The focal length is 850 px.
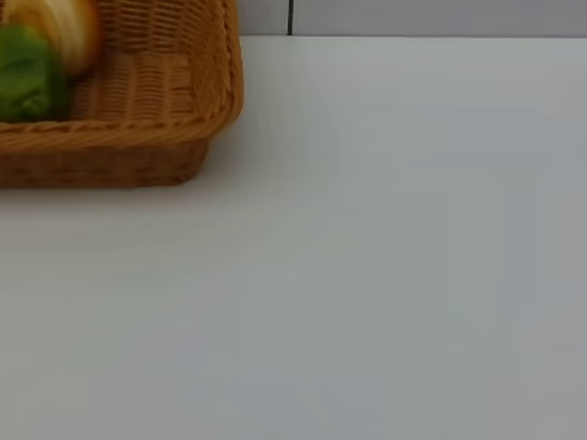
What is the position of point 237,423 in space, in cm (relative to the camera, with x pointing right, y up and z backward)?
(-2.8, -10.4, -42.8)

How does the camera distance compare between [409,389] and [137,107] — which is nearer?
[409,389]

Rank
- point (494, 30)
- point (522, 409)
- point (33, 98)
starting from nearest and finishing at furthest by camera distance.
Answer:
point (522, 409), point (33, 98), point (494, 30)

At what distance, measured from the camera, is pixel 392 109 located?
629 millimetres

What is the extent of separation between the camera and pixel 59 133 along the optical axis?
48.7 centimetres

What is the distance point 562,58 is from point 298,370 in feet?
1.22

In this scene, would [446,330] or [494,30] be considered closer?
[446,330]

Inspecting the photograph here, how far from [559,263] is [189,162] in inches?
9.25

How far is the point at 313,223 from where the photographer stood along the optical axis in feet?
1.77

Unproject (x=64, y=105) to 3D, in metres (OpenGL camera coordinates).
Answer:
(-0.150, 0.075, -0.557)

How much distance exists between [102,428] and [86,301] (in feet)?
0.28

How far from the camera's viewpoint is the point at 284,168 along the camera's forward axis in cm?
57.6

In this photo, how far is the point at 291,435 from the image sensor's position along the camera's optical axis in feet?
1.40

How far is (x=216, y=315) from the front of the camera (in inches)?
18.88

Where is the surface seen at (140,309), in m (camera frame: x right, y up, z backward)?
(-0.087, -0.051, -0.481)

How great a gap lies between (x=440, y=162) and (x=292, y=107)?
0.12 metres

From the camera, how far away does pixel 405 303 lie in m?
0.49

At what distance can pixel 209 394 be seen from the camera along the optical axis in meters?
0.44

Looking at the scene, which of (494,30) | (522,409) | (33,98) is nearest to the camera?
(522,409)

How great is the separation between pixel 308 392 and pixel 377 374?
0.04 meters

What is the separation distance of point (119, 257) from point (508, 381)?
235 mm

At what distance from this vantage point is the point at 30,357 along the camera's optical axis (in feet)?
1.49

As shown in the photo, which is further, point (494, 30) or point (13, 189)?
point (494, 30)
